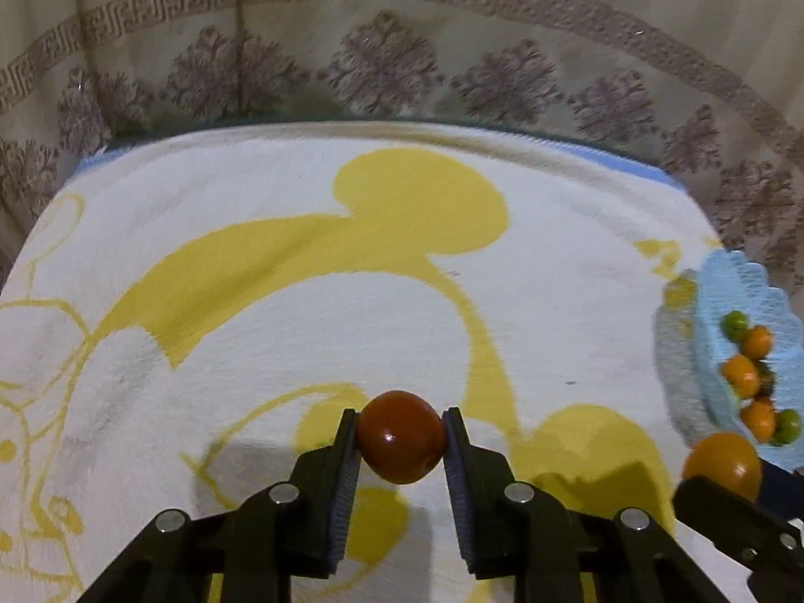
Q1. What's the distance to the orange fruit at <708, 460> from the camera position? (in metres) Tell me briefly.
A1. The orange fruit at <708, 460> is at a depth of 0.094m.

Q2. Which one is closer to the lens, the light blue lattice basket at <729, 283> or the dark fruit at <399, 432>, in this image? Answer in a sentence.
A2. Of the two, the light blue lattice basket at <729, 283> and the dark fruit at <399, 432>, the one nearest the camera is the dark fruit.

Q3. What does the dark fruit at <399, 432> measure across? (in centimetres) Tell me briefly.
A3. The estimated width of the dark fruit at <399, 432> is 2.7cm.

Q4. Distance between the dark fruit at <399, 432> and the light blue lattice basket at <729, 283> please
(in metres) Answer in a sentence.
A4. A straight line from the dark fruit at <399, 432> to the light blue lattice basket at <729, 283> would be 0.375m long.

